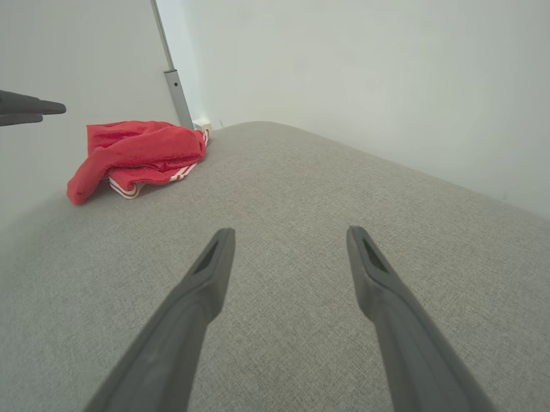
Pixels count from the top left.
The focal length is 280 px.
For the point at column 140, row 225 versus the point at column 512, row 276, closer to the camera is the point at column 512, row 276.
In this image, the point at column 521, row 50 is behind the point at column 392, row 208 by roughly 6 cm.
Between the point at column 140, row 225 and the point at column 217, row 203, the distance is 9 cm.
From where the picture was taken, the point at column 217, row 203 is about 33 cm away.
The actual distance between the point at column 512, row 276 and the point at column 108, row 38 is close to 109 cm.
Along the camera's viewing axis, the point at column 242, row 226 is 28 cm out.
